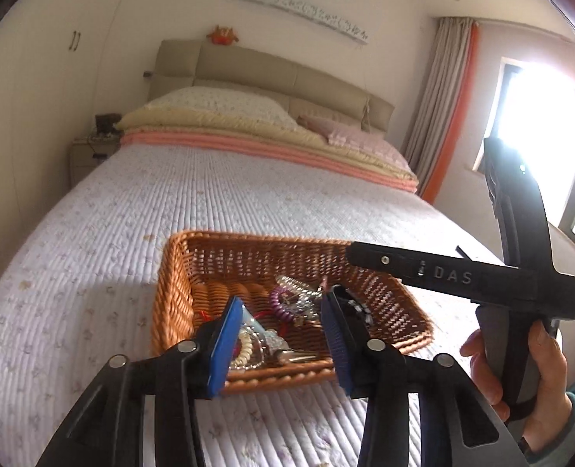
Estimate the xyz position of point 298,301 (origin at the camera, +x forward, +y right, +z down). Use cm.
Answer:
(25.1, 1.3, 7.4)

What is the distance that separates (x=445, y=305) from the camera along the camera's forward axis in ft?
1.261

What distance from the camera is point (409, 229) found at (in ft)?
2.414

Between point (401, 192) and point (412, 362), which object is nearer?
point (412, 362)

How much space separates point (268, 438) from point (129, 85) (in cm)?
194.5

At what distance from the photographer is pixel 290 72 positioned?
1372 mm

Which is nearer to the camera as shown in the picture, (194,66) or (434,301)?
(434,301)

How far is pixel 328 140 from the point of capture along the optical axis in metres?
1.123

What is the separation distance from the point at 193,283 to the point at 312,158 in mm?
990

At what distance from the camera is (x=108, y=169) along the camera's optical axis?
20.25 inches

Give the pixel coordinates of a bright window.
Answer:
[535,140]

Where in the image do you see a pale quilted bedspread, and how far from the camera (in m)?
(244, 194), 0.574 m

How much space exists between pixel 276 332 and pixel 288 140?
987 millimetres

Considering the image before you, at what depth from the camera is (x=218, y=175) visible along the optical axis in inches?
25.69

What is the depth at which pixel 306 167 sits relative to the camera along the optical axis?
1088mm

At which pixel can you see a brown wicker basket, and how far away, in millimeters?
[170, 295], 176 millimeters

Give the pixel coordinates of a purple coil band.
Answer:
(279,307)

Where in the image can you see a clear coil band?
(297, 286)

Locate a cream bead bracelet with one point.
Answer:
(244,351)

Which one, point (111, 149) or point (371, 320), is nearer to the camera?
point (371, 320)

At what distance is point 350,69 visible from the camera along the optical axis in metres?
1.572

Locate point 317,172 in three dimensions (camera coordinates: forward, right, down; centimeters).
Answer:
(105.7, 13.8, -27.7)

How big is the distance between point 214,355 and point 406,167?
1.627 meters
